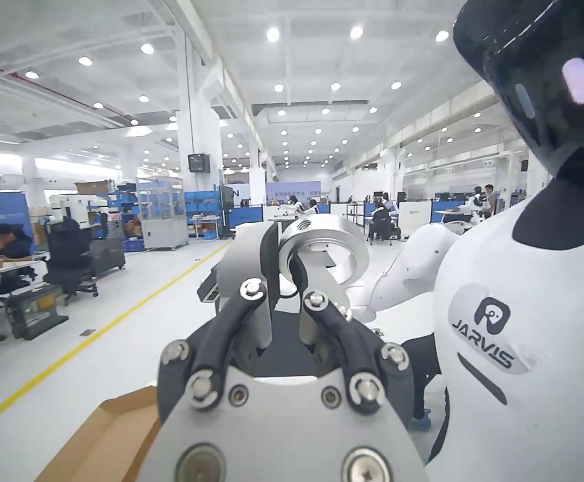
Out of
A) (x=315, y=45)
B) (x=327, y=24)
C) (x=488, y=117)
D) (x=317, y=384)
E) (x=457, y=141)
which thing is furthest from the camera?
(x=457, y=141)

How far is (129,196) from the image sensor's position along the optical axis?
6.272m

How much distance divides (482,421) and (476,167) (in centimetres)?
928.1

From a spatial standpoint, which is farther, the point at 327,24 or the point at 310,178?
the point at 310,178

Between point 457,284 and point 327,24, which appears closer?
point 457,284

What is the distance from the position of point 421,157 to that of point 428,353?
8.423 metres

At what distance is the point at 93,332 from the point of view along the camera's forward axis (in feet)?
7.177

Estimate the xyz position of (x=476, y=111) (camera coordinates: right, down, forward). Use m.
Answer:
(5.609, -3.892, 5.937)

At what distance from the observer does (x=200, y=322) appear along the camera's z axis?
2382mm

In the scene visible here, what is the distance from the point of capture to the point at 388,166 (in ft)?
24.966

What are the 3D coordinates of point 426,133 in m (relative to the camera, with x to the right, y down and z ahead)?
(4.770, -3.717, 7.101)

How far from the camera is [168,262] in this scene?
479.0 cm

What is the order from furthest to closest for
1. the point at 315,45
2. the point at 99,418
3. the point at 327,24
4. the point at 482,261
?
1. the point at 315,45
2. the point at 327,24
3. the point at 99,418
4. the point at 482,261

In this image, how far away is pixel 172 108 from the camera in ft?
20.087

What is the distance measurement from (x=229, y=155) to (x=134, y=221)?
12.564ft

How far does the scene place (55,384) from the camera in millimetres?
1493

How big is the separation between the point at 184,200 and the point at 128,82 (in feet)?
11.384

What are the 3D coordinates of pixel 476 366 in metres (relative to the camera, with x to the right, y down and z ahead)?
(0.193, 0.124, 0.206)

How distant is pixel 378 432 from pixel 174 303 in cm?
325.4

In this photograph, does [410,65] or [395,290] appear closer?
[395,290]

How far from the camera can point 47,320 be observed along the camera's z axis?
2252 millimetres

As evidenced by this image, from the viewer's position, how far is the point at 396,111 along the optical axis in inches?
279.87

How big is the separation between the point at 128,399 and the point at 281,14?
6.504 meters
